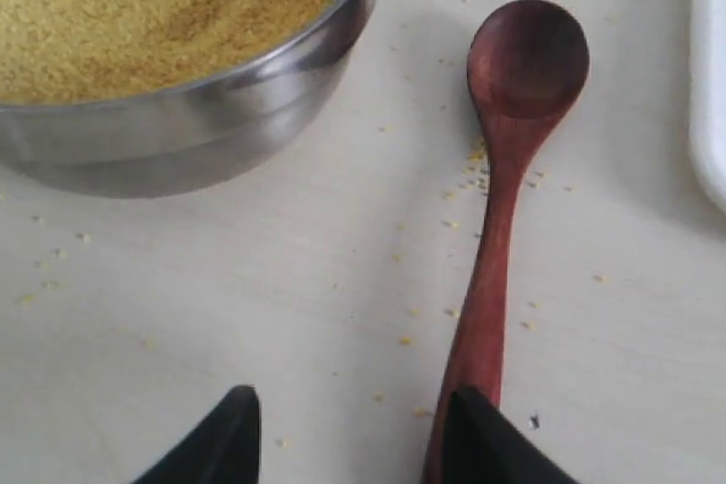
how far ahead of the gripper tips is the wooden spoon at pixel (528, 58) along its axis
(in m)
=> 0.123 metres
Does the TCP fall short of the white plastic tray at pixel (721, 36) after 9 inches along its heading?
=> No
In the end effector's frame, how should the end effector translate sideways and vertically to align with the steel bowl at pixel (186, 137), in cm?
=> 3.8 centimetres left, 5.2 centimetres up
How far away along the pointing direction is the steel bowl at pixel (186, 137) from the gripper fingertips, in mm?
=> 36 millimetres
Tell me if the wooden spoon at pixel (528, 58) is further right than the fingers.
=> Yes
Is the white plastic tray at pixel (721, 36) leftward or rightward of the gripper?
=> Right
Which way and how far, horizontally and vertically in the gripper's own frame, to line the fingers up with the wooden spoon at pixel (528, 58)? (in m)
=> 0.061 metres right, 0.067 metres up
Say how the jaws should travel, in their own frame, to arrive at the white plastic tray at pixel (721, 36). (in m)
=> 0.136 metres right, 0.074 metres up, 0.138 metres forward
